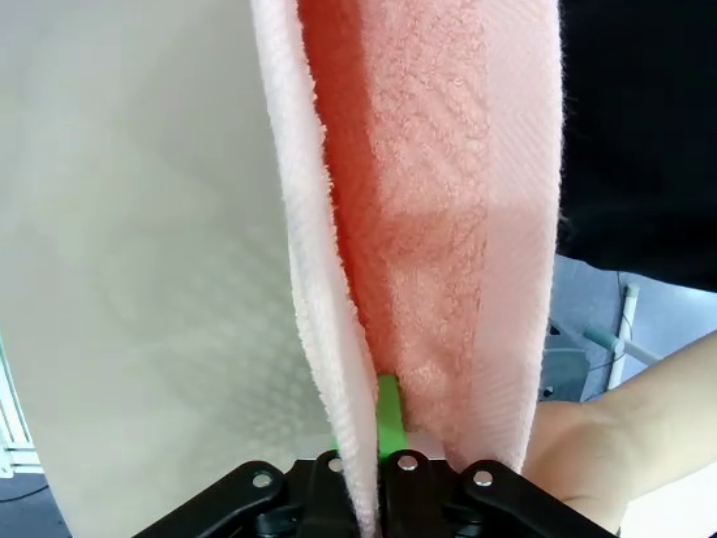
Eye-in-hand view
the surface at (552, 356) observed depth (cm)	119.7
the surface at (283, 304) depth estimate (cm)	47.4
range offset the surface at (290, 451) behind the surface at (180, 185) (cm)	9.8
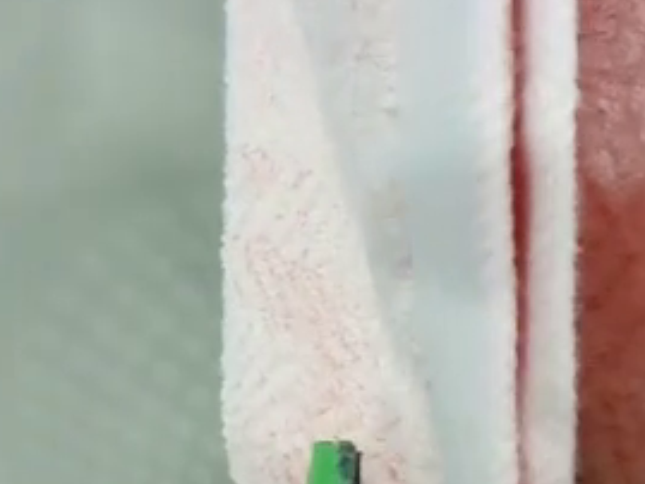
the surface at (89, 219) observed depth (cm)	47.4
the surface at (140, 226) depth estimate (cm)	48.0
